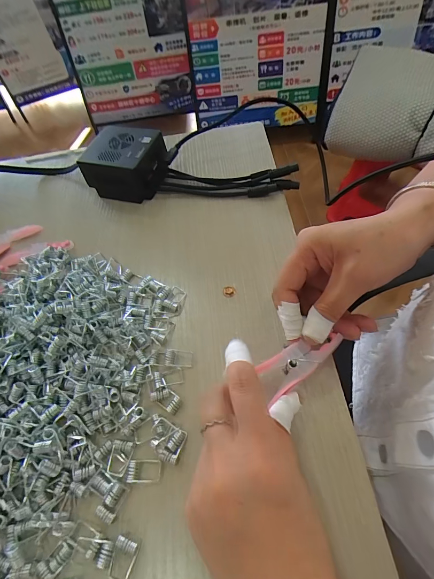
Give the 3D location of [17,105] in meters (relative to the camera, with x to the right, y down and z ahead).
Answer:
(-1.304, -1.206, 2.023)

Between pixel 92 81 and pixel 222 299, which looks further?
pixel 92 81

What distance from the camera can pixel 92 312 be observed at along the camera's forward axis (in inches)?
10.75

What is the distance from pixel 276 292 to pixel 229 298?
61 millimetres

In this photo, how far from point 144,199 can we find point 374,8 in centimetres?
148.6

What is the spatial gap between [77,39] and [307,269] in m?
1.963

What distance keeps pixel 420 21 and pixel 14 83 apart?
219.6 cm

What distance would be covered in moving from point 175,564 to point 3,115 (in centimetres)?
262.3

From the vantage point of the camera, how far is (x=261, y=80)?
1.354 metres

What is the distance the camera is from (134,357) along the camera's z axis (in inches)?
10.30

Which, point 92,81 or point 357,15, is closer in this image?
point 357,15

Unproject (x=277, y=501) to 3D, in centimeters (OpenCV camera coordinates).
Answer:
(2.9, 10.1, 14.8)

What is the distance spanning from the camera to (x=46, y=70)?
1.908 m

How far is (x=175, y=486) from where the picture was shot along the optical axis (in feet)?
0.697

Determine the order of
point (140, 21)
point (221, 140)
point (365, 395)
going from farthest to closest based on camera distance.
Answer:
point (140, 21)
point (221, 140)
point (365, 395)

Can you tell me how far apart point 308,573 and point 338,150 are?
1027 mm

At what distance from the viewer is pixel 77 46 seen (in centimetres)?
154.9

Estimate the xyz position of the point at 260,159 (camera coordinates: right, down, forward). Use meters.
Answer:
(0.057, -0.170, 0.405)

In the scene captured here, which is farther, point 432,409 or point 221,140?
point 221,140

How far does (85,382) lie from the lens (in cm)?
24.4

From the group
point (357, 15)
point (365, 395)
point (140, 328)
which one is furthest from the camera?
point (357, 15)

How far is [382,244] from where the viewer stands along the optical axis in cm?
20.8

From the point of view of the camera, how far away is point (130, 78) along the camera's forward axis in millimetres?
1589
